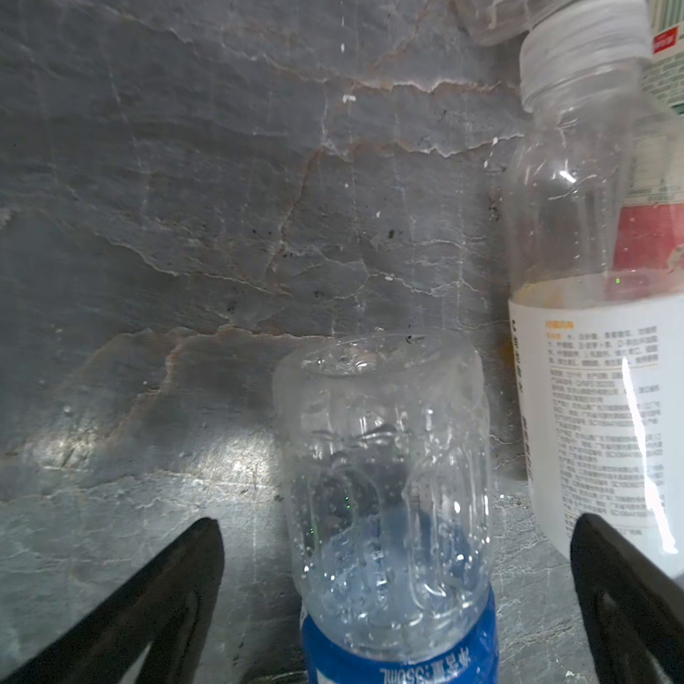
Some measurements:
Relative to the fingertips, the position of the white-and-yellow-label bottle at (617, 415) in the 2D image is higher.
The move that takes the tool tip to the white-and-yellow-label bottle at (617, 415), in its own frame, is 7 centimetres to the right, 1 centimetre up and 4 centimetres forward.
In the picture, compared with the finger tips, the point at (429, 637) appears lower.
